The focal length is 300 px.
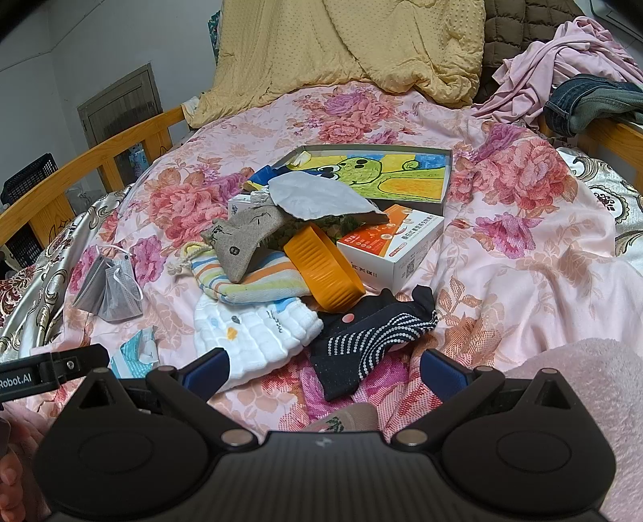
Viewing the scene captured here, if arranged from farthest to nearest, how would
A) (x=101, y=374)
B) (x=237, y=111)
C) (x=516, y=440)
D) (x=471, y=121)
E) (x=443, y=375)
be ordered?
(x=237, y=111) > (x=471, y=121) > (x=443, y=375) > (x=101, y=374) > (x=516, y=440)

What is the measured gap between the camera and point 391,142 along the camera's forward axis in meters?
0.661

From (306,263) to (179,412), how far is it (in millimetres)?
260

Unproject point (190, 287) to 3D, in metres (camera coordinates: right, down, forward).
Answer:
(-0.161, 0.009, 0.331)

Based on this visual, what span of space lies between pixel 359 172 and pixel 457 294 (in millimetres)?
388

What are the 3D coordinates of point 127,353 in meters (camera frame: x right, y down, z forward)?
(-0.196, 0.074, 0.242)

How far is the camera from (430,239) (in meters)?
0.333

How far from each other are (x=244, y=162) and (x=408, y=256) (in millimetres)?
518

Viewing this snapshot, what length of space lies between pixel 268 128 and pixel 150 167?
1.280 ft

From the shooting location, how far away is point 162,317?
0.310 m

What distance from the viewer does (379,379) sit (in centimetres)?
23.4

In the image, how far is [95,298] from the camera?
0.329 metres

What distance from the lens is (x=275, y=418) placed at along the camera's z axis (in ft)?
0.741

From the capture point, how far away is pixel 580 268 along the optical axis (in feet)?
0.680

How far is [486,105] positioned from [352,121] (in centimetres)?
38.5

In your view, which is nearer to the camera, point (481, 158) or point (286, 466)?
point (286, 466)

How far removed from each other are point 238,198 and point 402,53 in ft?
2.804

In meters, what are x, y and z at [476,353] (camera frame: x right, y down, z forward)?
(0.116, 0.057, 0.204)

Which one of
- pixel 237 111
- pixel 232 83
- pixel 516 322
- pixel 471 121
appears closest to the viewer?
pixel 516 322

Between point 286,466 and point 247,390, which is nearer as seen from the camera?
point 286,466

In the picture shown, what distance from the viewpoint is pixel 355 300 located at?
299 mm

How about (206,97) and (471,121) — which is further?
(206,97)

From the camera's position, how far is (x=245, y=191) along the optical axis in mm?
517
